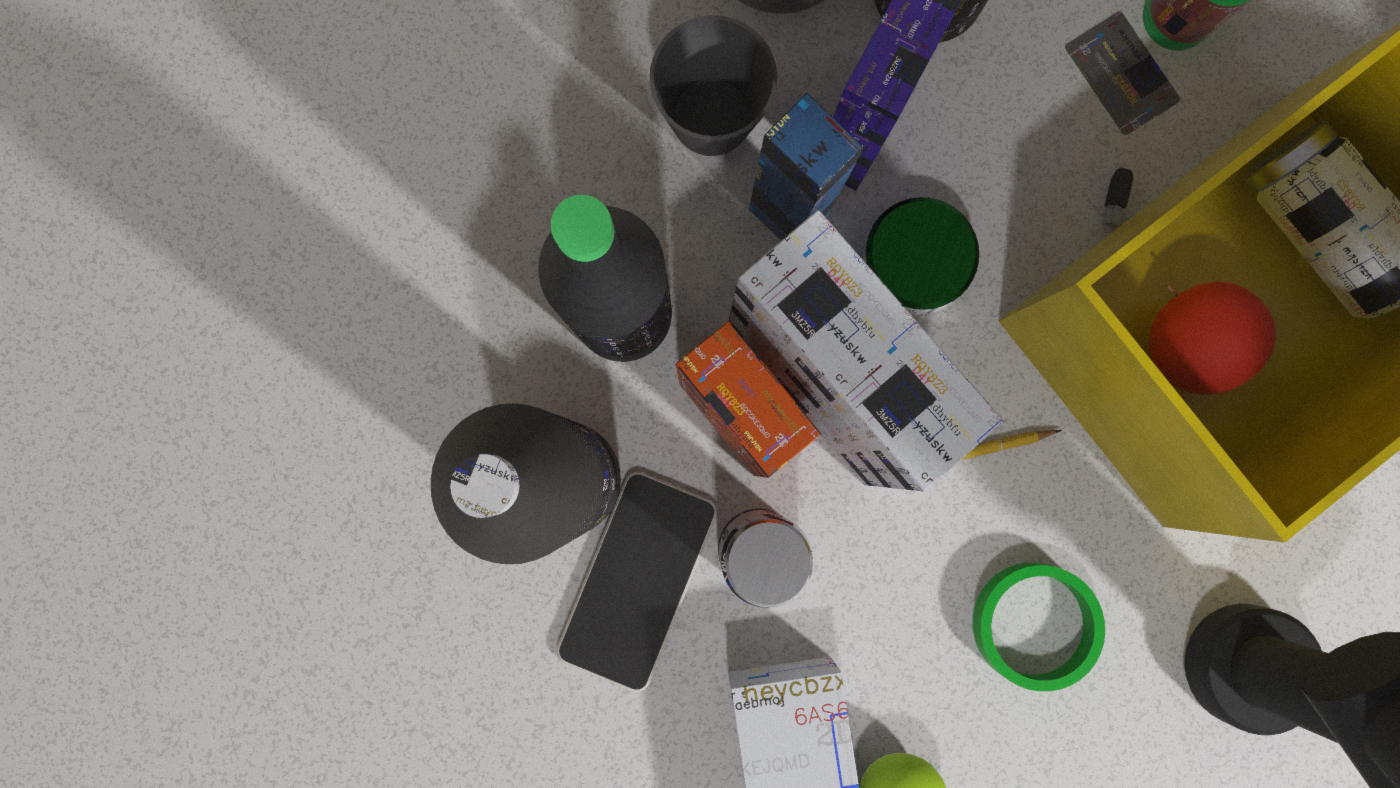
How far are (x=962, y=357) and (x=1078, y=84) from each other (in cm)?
23.5

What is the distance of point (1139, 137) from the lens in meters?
0.838

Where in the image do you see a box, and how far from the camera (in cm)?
[745,402], 64.8 cm

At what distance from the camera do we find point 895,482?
669 millimetres

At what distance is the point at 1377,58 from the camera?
2.194 feet

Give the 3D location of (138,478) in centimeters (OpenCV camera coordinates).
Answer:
(-42.8, 6.4, 81.7)

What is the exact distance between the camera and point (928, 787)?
2.462ft

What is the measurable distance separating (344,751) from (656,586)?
26.5cm

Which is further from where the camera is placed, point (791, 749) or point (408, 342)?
point (408, 342)

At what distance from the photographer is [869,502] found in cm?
81.8

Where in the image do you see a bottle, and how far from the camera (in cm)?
[521, 482], 52.8 cm

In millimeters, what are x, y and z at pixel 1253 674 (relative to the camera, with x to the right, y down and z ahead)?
(384, 195, 745)

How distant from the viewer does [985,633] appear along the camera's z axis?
0.788 metres

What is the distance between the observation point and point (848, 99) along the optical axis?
67.1cm

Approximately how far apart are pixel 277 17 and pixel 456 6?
0.462 feet

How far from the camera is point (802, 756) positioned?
746mm

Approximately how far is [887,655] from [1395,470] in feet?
1.362

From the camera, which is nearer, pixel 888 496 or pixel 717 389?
pixel 717 389

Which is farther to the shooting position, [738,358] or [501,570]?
[501,570]
